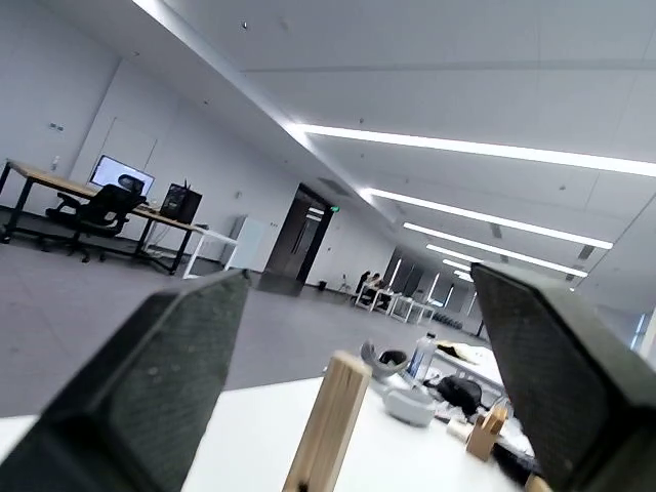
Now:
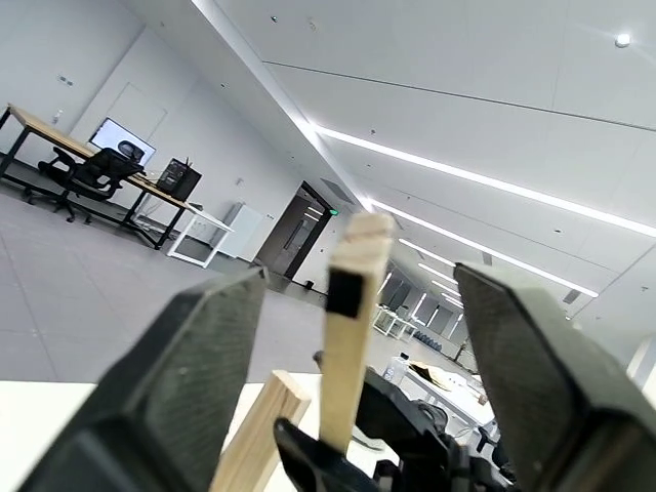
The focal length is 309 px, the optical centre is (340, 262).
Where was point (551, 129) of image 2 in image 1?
[540, 86]
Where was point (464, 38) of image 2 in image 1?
[437, 12]
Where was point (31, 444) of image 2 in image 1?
hidden
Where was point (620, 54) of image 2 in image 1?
out of view
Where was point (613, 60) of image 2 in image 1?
out of view
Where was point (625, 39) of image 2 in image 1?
out of view
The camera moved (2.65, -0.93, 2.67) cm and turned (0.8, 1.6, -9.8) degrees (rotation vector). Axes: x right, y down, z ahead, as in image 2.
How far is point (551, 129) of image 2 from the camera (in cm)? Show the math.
In image 1: (540, 86)
Lens distortion: small
Without the rotation = (540, 86) rotated by (-0.8, -1.6, 9.8) degrees = (552, 130)
Disparity in x = 552 - 551 = 1 px, too small to triangulate
Estimated depth ≈ 215.7 cm
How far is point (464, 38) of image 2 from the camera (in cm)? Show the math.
In image 1: (437, 12)
Lens distortion: small
Without the rotation = (437, 12) rotated by (-0.8, -1.6, 9.8) degrees = (466, 40)
Disparity in x = 466 - 464 = 2 px, too small to triangulate
Estimated depth ≈ 194.4 cm
